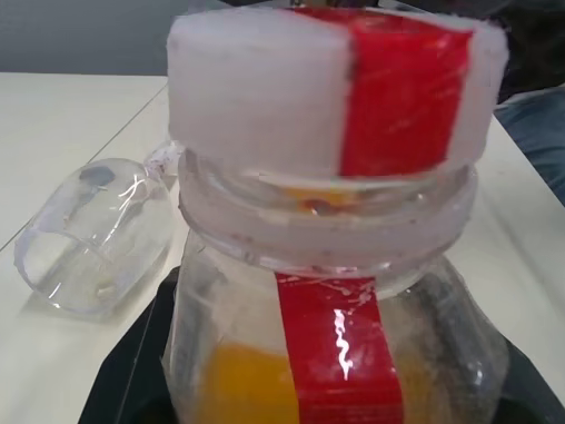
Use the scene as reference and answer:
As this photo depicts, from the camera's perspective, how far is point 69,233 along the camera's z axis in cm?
21.8

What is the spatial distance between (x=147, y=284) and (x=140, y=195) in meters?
0.054

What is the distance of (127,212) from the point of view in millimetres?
247

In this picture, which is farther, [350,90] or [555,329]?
[555,329]

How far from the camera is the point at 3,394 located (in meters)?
0.195

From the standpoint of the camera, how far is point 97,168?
249 mm

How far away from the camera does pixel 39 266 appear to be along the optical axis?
25.0cm

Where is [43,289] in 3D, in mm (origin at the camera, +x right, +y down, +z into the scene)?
(-138, 45, 243)

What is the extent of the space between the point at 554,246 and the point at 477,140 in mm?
280

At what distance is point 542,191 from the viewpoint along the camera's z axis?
0.361 metres

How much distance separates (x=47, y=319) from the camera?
0.771 ft

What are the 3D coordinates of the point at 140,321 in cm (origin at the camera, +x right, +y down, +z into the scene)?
(-2.3, 1.8, 7.0)

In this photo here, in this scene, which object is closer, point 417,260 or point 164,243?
point 417,260

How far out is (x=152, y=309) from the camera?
0.071 metres

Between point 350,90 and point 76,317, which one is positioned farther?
point 76,317

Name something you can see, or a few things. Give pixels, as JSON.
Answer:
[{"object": "wine glass", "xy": [92, 252]}]

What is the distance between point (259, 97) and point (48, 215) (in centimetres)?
19.9
